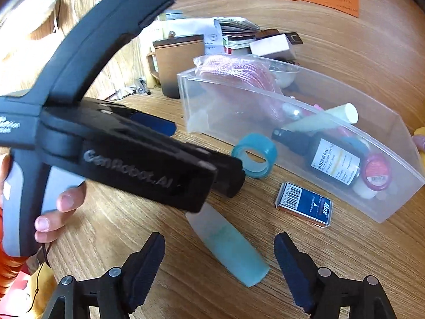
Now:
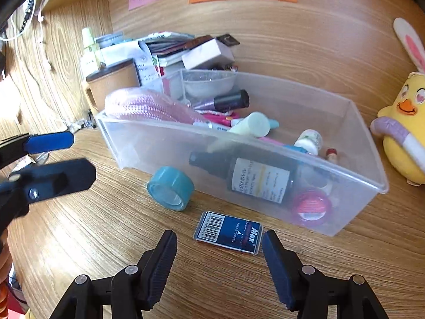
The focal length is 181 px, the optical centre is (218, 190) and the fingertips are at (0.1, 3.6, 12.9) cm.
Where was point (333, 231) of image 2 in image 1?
[381, 219]
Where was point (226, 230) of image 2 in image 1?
[304, 200]
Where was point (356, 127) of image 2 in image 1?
[403, 137]
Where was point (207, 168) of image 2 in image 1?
[288, 145]
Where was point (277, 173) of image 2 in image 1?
[351, 158]
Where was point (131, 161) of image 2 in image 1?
[201, 126]
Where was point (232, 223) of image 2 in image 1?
[309, 196]
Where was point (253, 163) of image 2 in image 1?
[333, 145]
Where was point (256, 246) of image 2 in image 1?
[329, 218]
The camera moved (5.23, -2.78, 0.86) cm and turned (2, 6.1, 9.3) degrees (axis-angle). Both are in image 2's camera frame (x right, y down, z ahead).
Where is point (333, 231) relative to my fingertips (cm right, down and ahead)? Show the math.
Match in image 1: (381, 219)
Lens distortion: too large to triangulate
Estimated depth: about 12.8 cm
Right of the camera: about 9.7 cm
Down from the camera: about 3.5 cm
Offset = (right, down, depth) - fingertips = (9.7, 3.5, 12.8) - (0.1, 3.6, 12.9) = (9.6, -0.1, -0.1) cm
Would closing now pinch that exact spot? no
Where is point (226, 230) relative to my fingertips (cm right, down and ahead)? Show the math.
Match in image 1: (304, 200)
Lens distortion: too large to triangulate
Estimated depth: about 13.9 cm
Right of the camera = (x - centre x) * depth / focal length = (226 - 218) * 13.9 / 181 = 0.6 cm
Down from the camera = (y - centre y) * depth / focal length = (230 - 190) * 13.9 / 181 = 3.1 cm
Offset = (right, down, depth) - fingertips = (0.6, 3.1, 13.9) - (0.1, 3.6, 12.9) = (0.5, -0.5, 1.0) cm
Would closing now pinch that exact spot? maybe
